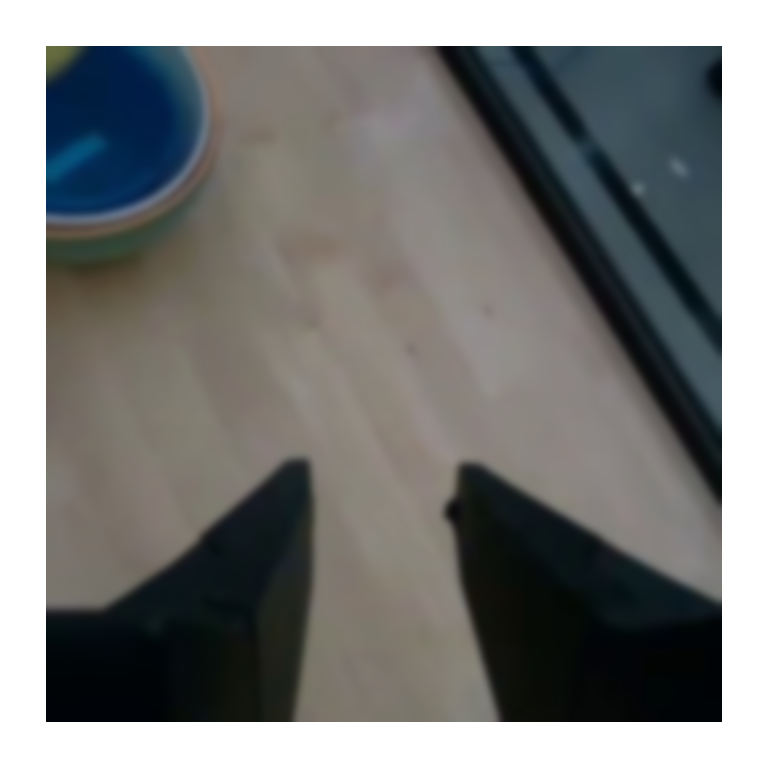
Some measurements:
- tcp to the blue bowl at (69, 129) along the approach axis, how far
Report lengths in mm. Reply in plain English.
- Approx. 314 mm.
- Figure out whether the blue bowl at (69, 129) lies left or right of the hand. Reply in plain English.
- Left, as far as I can tell.
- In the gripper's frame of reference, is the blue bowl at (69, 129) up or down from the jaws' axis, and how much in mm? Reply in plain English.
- Moving 73 mm up aligns it.
